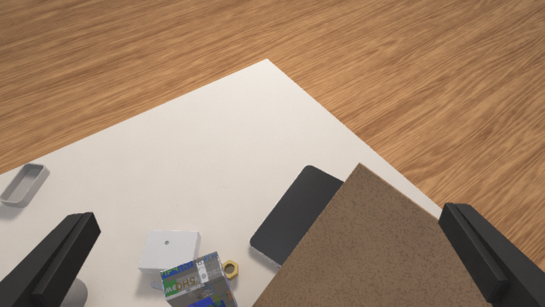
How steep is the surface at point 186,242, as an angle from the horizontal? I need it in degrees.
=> approx. 0 deg
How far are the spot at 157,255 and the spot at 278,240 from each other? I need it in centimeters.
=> approx. 14.6 cm
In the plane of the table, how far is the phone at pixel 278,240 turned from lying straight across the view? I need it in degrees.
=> approx. 56 deg
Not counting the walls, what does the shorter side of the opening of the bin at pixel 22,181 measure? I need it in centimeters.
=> approx. 3.1 cm
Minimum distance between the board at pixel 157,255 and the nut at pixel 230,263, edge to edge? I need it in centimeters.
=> approx. 3.2 cm
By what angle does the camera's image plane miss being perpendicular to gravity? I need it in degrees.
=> approx. 39 deg
